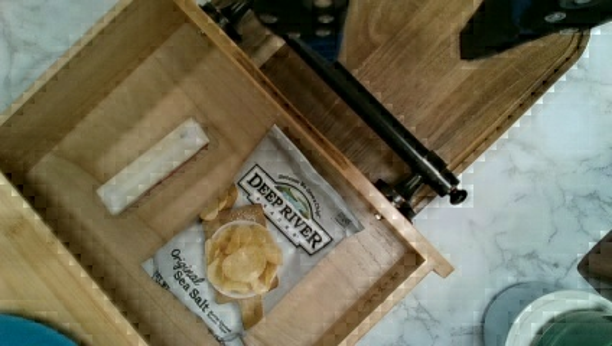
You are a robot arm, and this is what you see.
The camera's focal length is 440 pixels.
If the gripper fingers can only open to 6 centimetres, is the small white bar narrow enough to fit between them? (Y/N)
Y
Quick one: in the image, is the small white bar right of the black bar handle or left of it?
left
